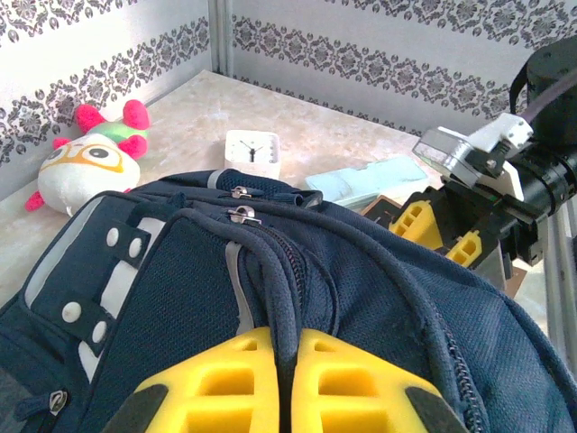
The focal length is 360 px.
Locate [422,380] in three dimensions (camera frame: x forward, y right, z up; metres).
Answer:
(0.066, 0.026, -0.030)

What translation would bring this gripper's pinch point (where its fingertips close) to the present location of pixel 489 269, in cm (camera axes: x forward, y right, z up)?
(16.8, 15.4, -0.3)

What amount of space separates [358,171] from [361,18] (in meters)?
0.326

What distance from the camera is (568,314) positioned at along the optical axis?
429 mm

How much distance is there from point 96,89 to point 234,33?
0.361 m

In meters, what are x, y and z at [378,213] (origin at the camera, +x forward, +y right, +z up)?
(0.500, 0.135, 0.009)

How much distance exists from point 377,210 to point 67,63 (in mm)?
499

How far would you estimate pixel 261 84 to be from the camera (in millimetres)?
848

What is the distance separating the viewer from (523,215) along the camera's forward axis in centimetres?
25.7

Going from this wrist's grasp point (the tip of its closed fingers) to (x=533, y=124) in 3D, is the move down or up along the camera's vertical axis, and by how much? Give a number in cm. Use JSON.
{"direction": "up", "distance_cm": 10.8}

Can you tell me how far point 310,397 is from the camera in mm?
60

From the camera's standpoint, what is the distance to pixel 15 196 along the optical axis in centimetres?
49.0

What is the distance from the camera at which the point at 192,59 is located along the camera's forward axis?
2.505 ft

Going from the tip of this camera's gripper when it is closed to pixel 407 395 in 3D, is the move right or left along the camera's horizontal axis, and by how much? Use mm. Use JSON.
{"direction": "right", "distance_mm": 21}

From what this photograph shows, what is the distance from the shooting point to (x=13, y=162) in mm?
493

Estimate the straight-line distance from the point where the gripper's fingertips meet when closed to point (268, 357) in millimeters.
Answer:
21

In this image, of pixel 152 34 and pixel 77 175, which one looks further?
pixel 152 34

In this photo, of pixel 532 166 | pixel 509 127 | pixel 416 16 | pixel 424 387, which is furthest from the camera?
pixel 416 16

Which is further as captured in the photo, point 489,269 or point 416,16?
point 416,16

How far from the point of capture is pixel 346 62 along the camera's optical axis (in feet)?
2.385

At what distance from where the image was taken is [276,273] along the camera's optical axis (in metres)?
0.104

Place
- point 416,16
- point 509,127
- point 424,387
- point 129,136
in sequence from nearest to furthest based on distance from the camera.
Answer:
point 424,387 < point 509,127 < point 129,136 < point 416,16

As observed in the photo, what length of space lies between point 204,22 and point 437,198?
0.675 meters

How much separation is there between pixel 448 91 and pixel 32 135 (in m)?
0.710

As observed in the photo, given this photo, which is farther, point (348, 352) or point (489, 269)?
point (489, 269)

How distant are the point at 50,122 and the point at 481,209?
1.887 feet

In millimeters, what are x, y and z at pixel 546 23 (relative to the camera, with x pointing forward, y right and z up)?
(550, 414, 306)
